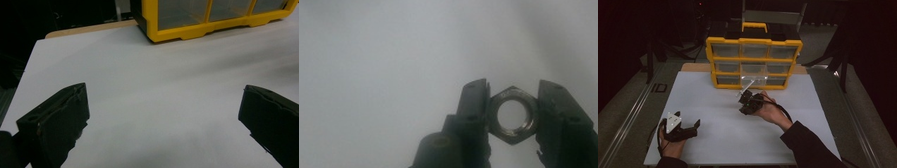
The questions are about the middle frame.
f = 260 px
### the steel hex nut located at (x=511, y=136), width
approximately 1.9 cm

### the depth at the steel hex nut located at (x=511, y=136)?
approximately 9.1 cm

